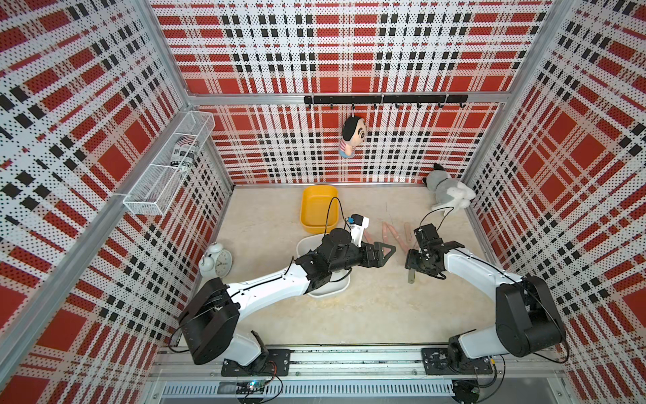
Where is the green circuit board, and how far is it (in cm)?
(255, 386), 70.7 cm
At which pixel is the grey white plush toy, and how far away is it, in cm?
(452, 195), 104.4 cm
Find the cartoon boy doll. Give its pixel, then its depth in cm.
(354, 129), 92.0 cm
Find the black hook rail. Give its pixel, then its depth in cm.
(395, 99), 90.8 cm
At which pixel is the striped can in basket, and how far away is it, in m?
(185, 149), 0.762 m
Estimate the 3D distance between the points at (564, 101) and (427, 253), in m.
0.605
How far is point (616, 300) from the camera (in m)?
0.596
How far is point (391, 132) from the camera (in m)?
1.067
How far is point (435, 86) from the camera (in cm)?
90.4
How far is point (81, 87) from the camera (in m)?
0.553
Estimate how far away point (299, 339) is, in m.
0.802
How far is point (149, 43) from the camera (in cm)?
75.6
